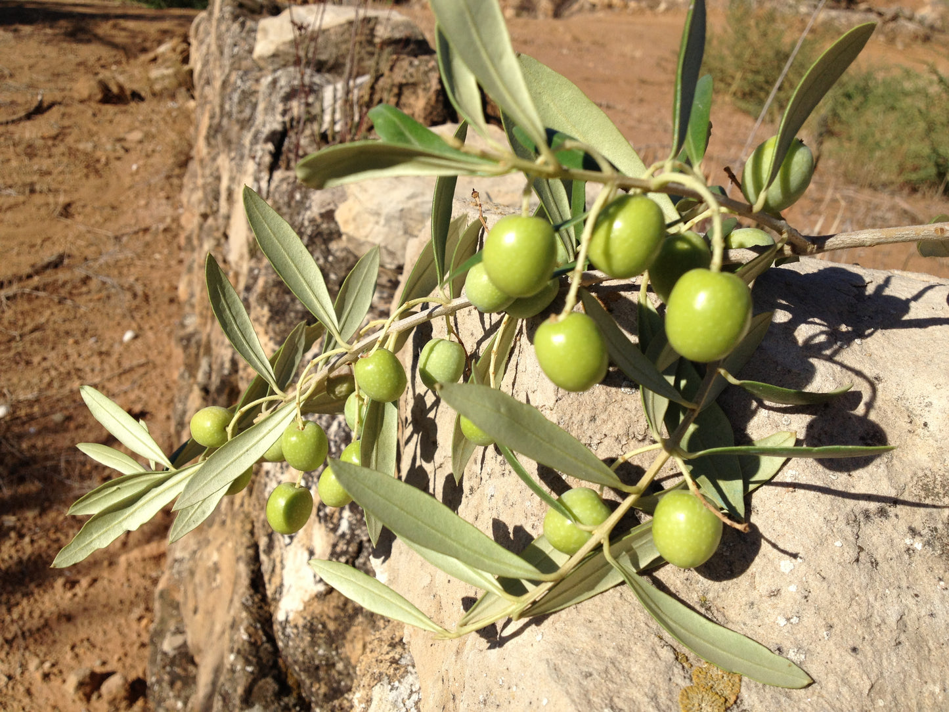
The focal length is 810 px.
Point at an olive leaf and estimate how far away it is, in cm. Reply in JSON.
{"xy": [427, 522], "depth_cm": 19.6}
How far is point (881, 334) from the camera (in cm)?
24.5
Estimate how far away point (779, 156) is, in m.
0.19
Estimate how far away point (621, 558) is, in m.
0.21
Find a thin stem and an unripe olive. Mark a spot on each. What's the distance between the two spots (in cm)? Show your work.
Thin stem: at (584, 249), depth: about 15.6 cm
Unripe olive: at (785, 176), depth: about 19.1 cm
Difference in the image plane: about 5.6 cm
Depth difference = 19.1 - 15.6 = 3.5 cm
Total distance = sqrt(difference in the image plane^2 + depth difference^2) = sqrt(5.6^2 + 3.5^2) = 6.6 cm
